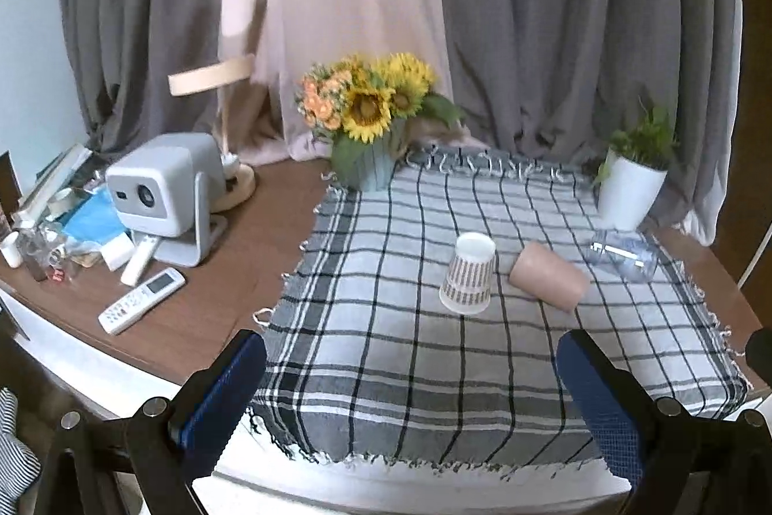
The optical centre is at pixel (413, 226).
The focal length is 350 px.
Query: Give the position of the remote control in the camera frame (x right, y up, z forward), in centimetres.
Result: (-39.4, -10.3, 40.1)
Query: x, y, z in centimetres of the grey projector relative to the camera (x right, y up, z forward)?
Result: (-34.0, 6.1, 39.6)
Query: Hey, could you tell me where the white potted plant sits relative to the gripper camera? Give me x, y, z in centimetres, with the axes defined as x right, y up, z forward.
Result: (43.6, 8.8, 59.9)
